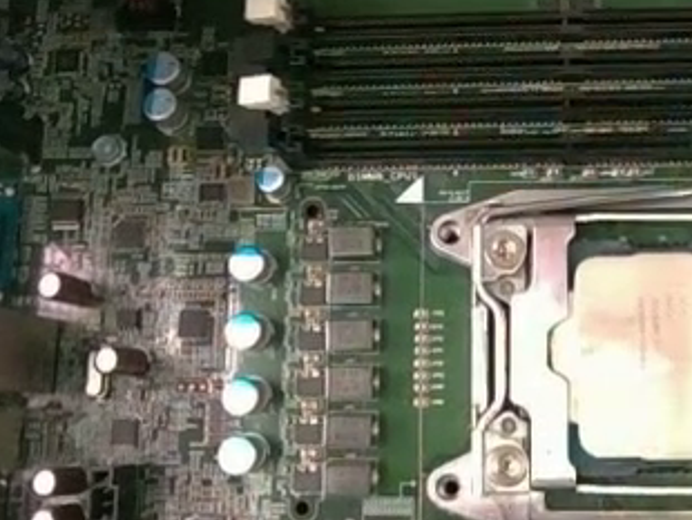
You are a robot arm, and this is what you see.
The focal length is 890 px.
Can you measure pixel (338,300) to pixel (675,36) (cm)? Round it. about 10 centimetres
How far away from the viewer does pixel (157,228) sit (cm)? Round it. about 22 centimetres
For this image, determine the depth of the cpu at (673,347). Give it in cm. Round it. about 18 centimetres
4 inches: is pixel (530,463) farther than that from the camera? yes
